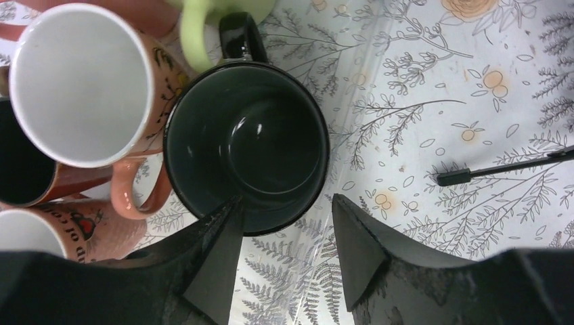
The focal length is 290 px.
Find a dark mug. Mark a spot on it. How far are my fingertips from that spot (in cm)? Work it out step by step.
Where the fingertips would meet: at (288, 201), depth ≈ 14.9 cm
Dark mug: at (246, 138), depth ≈ 23.0 cm
Ahead = object depth - fingertip depth = 23.0 - 14.9 = 8.1 cm
Right of the fingertips ≈ -3.3 cm
Down from the fingertips ≈ -4.0 cm
Distance = sqrt(ahead^2 + right^2 + down^2) = sqrt(8.1^2 + (-3.3)^2 + (-4.0)^2) = 9.6 cm
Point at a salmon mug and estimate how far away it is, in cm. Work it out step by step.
Position in the image: (98, 80)
Opposite edges: (58, 161), (155, 40)
Span in the image = sqrt((155 - 58)^2 + (161 - 40)^2) = 155 px
True span ≈ 8.2 cm
Distance = focal length * true span / span in the image = 290 * 8.2 / 155 = 15.3 cm
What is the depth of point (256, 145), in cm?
23.1
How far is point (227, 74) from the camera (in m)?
0.15
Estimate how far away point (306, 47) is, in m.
0.23
